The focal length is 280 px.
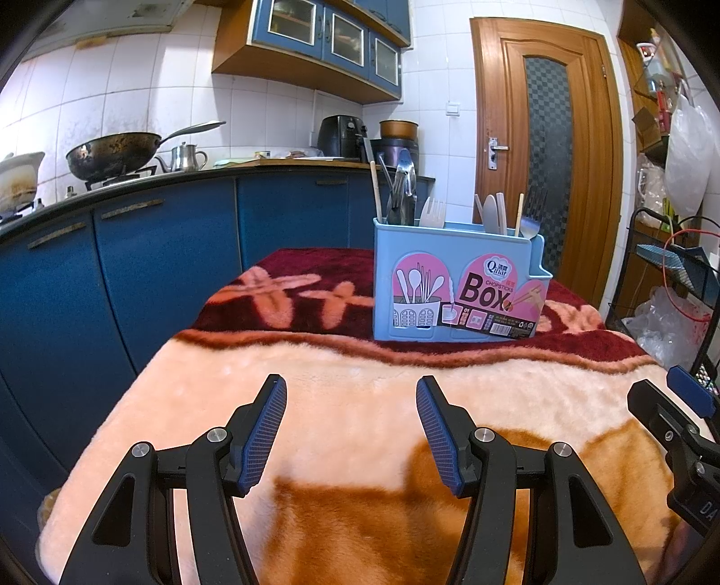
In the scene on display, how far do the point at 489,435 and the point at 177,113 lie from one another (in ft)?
4.266

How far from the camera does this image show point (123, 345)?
0.485m

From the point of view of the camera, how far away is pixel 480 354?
9.24 inches

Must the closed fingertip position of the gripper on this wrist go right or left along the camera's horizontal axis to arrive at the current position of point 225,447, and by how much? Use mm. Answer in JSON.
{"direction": "left", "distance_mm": 38}

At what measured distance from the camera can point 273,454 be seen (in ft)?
0.471

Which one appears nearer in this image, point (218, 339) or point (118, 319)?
point (218, 339)

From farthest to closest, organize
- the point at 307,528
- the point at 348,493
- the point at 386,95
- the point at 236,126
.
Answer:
the point at 386,95
the point at 236,126
the point at 348,493
the point at 307,528

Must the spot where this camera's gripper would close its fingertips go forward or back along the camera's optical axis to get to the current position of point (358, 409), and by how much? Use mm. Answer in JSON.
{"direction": "forward", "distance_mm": 49}

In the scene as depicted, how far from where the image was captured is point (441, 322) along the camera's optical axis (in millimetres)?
250

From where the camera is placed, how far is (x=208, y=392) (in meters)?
0.185

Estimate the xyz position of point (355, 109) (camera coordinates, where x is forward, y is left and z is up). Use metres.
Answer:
(1.501, -0.012, 1.312)

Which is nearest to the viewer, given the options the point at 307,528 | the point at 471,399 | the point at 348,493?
the point at 307,528

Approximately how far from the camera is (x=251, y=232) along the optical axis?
0.717 metres

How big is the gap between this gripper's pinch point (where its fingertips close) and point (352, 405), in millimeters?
61

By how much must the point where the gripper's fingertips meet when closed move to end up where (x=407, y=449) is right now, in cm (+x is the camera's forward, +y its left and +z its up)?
(1.9, -3.2, -5.0)

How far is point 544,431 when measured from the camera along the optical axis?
0.486 feet

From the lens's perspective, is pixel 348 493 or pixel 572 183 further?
pixel 572 183

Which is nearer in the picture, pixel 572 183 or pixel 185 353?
pixel 185 353

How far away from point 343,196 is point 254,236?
0.398 meters

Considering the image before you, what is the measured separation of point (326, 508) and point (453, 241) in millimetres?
213

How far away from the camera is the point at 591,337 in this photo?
9.76 inches

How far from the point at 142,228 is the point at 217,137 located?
739mm

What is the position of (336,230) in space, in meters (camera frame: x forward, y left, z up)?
(1.000, 0.063, 0.288)

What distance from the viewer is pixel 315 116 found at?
1.289m

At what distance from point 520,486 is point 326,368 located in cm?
17.2

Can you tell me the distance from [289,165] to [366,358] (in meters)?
0.691

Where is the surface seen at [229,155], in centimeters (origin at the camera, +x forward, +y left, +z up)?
(100.9, 55.2, 67.3)
